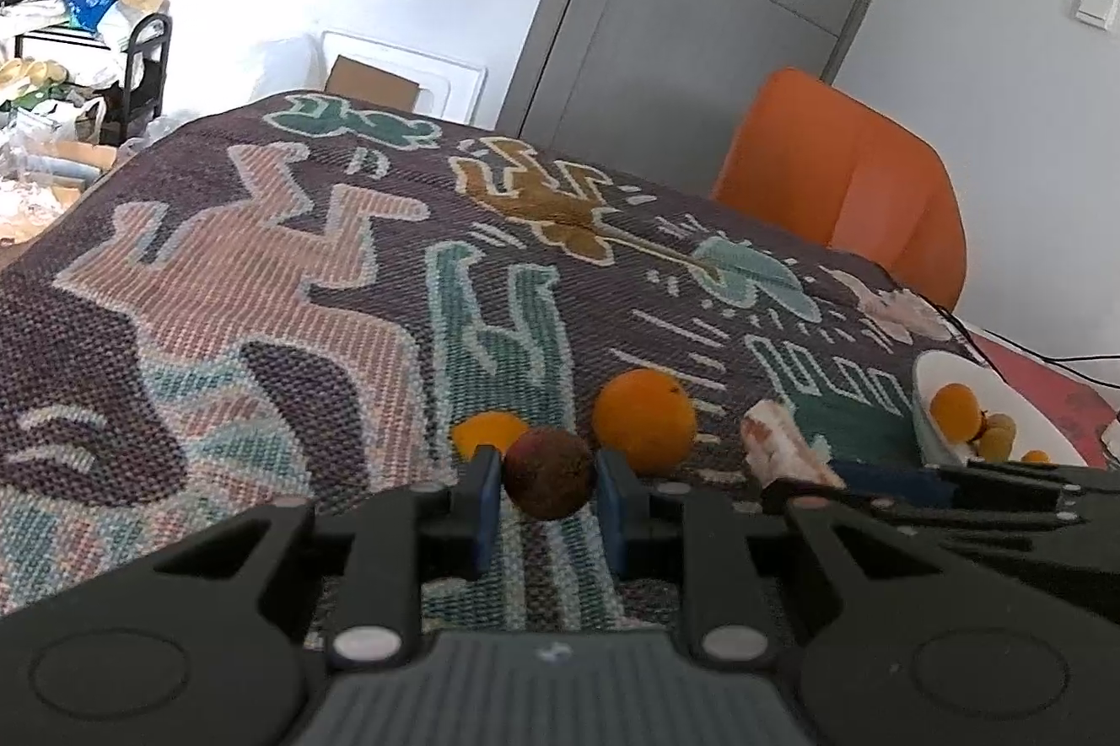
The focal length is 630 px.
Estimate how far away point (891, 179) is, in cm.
84.3
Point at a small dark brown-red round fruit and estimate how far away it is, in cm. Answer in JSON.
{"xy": [548, 465], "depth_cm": 13.8}
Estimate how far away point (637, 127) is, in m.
1.722
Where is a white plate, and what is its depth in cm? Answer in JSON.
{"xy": [937, 367], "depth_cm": 35.6}
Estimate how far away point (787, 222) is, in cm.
81.4
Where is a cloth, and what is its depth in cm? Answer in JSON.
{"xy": [299, 287], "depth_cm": 25.4}
